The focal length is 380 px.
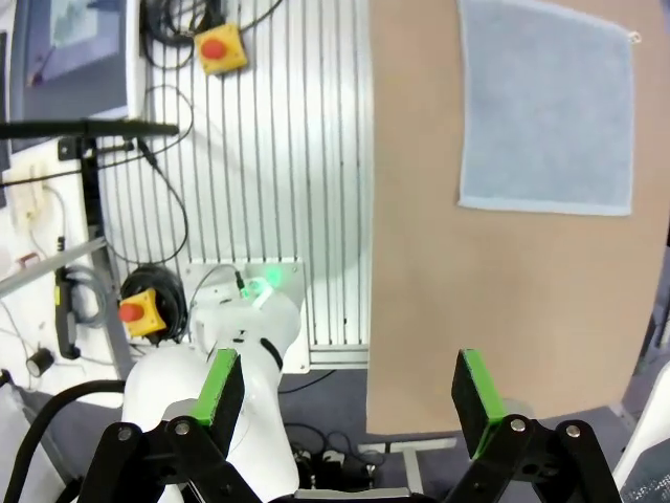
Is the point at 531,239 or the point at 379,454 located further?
the point at 379,454

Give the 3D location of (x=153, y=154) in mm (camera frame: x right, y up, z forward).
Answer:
(-353, 203, 652)

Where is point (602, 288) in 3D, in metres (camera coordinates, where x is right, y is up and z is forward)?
(0.483, -0.052, 0.573)

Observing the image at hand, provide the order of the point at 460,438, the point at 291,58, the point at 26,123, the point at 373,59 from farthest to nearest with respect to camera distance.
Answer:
1. the point at 460,438
2. the point at 291,58
3. the point at 373,59
4. the point at 26,123

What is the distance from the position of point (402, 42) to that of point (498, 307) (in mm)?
436

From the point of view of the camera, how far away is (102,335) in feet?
2.326

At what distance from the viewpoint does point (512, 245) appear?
553 mm

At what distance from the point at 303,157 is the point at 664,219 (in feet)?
2.334

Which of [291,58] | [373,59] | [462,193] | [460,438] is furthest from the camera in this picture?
[460,438]

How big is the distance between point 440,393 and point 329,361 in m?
0.242

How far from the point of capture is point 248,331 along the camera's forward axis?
1.864ft

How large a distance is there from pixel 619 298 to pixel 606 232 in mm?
142

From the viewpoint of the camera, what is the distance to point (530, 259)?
558 millimetres

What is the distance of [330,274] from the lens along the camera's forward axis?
712 millimetres

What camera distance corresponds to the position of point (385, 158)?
520mm

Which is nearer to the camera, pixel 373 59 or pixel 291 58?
pixel 373 59

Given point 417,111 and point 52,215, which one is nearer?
point 417,111

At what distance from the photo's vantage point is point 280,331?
62.3cm

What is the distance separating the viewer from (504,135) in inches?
19.90

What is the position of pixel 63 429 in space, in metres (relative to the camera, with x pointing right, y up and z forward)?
(-1.890, -1.164, 1.938)

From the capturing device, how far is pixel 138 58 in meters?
0.559

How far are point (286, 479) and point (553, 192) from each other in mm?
563

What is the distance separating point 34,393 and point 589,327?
2898 millimetres
